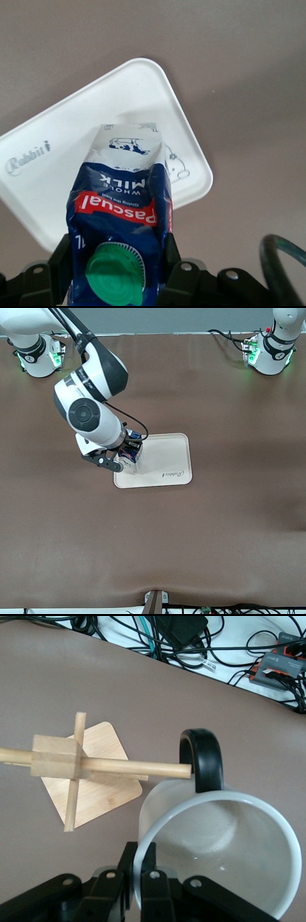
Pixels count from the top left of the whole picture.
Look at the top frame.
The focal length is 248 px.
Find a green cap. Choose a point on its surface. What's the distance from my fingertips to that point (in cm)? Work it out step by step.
Where the fingertips would meet: at (118, 243), depth ~ 16.4 cm
Green cap: at (116, 273), depth ~ 13.1 cm
Forward = object depth - fingertip depth = 13.1 - 16.4 = -3.3 cm
Right of the fingertips ~ 0.1 cm
Down from the fingertips ~ 0.4 cm
Distance = sqrt(forward**2 + right**2 + down**2) = sqrt((-3.3)**2 + 0.1**2 + 0.4**2) = 3.3 cm
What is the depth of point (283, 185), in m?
0.368
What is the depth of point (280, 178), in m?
0.363
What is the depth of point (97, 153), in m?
0.226
